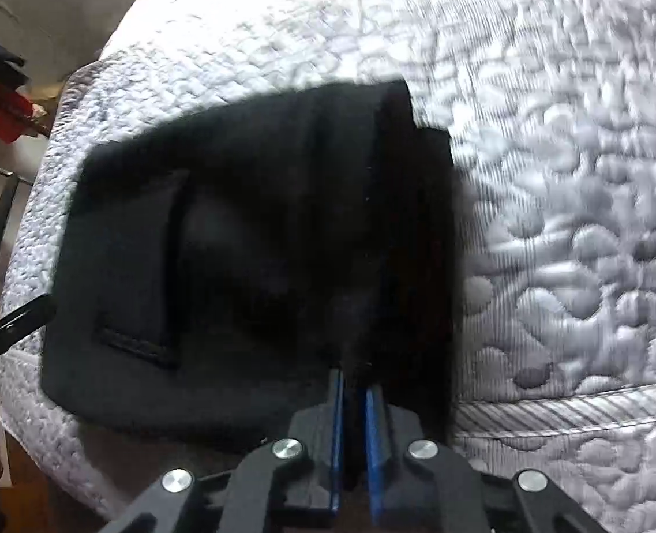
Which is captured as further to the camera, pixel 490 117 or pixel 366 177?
pixel 490 117

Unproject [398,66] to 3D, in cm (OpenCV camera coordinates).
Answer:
(4.0, -12.2, 18.7)

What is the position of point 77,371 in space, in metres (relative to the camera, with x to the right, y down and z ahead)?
(-0.165, 0.063, 0.183)

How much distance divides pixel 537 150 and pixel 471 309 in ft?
0.260

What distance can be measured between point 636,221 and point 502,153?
0.223 feet

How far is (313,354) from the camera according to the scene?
0.127 meters

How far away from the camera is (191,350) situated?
14.9 centimetres

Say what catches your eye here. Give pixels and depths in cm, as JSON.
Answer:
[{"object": "pants", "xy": [261, 241], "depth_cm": 13.9}]

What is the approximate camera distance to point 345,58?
0.210 metres

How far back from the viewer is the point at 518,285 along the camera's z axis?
4.95 inches

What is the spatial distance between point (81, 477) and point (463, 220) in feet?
1.177

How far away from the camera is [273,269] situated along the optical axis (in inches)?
5.30

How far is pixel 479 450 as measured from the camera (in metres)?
0.116

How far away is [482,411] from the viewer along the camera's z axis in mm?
121

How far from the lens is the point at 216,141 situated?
153 mm

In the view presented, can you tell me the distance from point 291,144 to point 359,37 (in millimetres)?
144

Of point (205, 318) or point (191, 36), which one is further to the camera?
point (191, 36)

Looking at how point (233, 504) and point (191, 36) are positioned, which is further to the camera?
point (191, 36)
